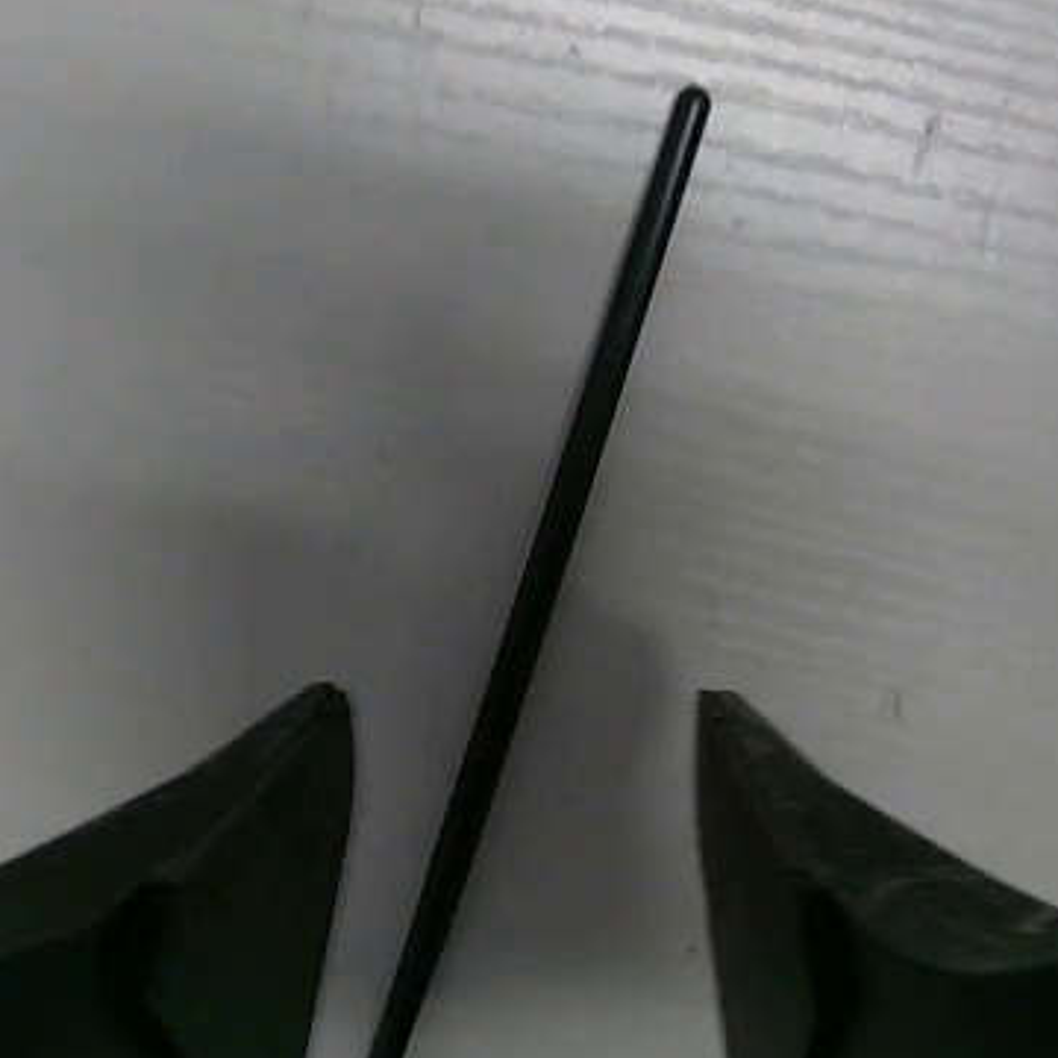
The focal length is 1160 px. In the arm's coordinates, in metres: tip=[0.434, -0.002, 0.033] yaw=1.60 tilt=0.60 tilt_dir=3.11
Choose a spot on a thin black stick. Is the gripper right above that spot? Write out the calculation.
Thin black stick: pixel (471, 797)
Where the gripper would land: (522, 664)
Error right in the picture: about -0.008 m
Error up in the picture: about -0.022 m
Picture right, in the arm's axes = (cos(yaw), sin(yaw)) = (cos(1.60), sin(1.60)) = (-0.029, 1.000)
Picture up, in the arm's axes = (-sin(yaw), cos(yaw)) = (-1.000, -0.029)
Move = error right * picture right + error up * picture up = -0.008 * (-0.029, 1.000) + (-0.022) * (-1.000, -0.029) = (0.022, -0.007) m
New position = tip + move = (0.434, -0.002) + (0.022, -0.007) = (0.456, -0.009) m
Length of the move = sqrt(0.022^2 + (-0.007)^2) = 0.023 m
Lined up (within 0.02 m)? 0.023 >= 0.02, so no
